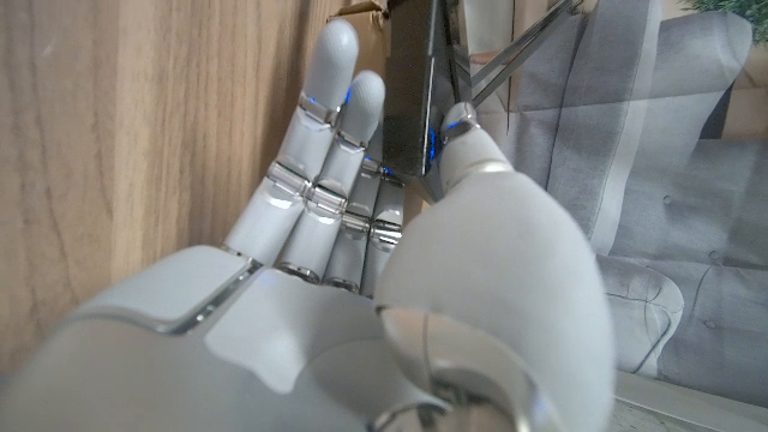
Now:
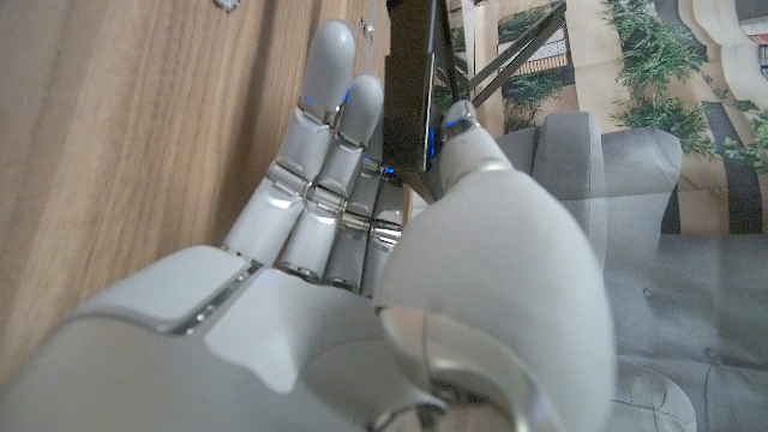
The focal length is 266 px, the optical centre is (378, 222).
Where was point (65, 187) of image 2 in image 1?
[132, 36]
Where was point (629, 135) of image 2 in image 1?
[694, 21]
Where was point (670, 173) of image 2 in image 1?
[730, 68]
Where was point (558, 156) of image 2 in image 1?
[604, 51]
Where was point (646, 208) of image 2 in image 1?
[690, 110]
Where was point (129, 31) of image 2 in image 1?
out of view
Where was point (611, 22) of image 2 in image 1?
out of view
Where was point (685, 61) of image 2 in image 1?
out of view
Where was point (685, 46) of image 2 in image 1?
out of view
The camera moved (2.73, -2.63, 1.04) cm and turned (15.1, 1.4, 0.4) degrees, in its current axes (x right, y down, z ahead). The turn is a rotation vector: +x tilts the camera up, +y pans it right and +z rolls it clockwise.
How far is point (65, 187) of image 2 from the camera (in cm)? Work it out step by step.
Match in image 1: (132, 36)
Lens distortion: small, but non-square pixels can throw off triangulation
Depth by eye ≈ 11.5 cm
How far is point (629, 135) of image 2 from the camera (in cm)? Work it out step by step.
Match in image 1: (694, 21)
Lens distortion: small, but non-square pixels can throw off triangulation
Depth by eye ≈ 44.1 cm
